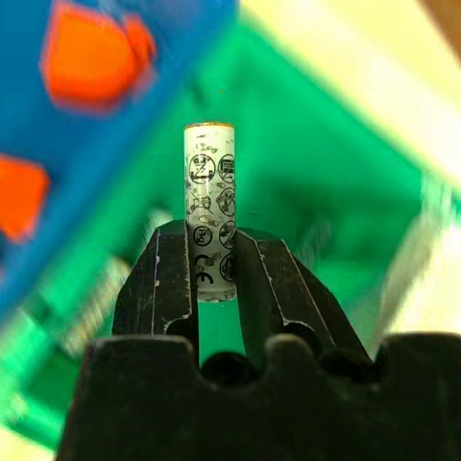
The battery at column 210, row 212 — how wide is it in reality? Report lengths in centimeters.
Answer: 1.3 cm
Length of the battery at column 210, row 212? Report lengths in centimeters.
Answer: 4.7 cm
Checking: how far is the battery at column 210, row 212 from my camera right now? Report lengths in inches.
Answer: 3.9 in
